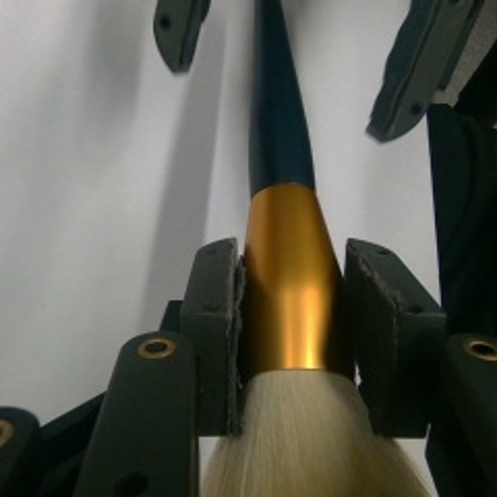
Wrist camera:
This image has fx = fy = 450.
Could you estimate how far the gold ferrule near (293, 338) is from the camera (m)? A rough figure will do. Reply in plain English. The range from the camera to the gold ferrule near (293, 338) is 0.07 metres.
Any idea how far the brush near (309, 450) is from the gold ferrule near (293, 338) (m)? A rough figure will do. Reply in plain English. Measured point to point, the brush near (309, 450) and the gold ferrule near (293, 338) are 0.02 metres apart.
